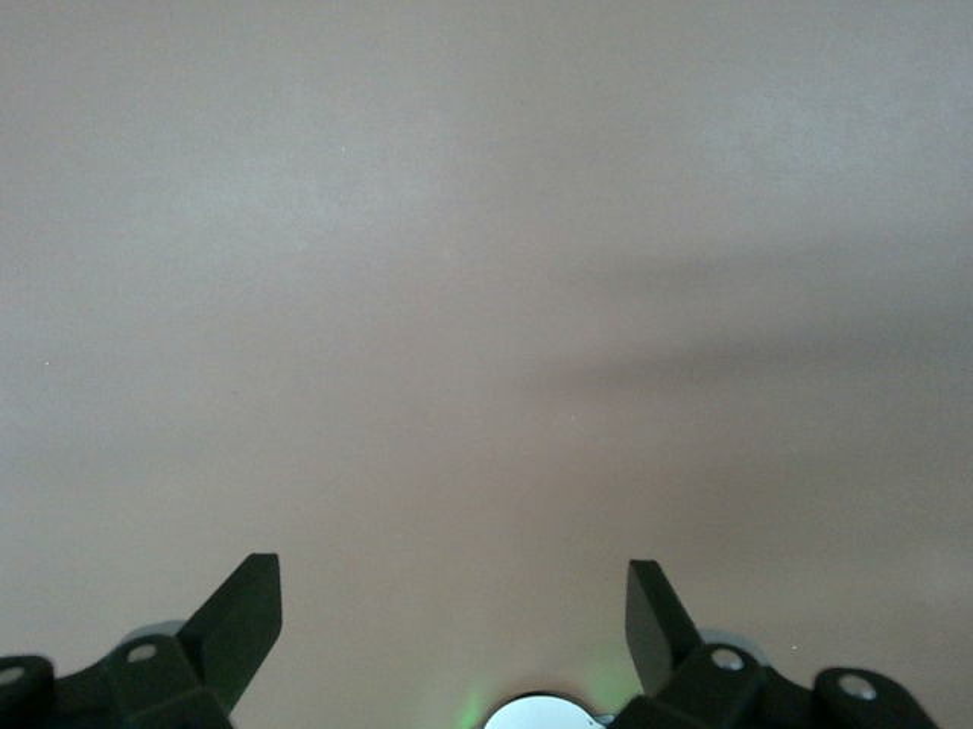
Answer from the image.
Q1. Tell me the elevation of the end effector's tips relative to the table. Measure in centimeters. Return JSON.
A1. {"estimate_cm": 44.3}

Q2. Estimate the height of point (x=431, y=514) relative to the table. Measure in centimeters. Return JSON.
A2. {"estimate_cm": 0.0}

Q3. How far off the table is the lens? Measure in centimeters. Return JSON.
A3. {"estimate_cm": 58.8}

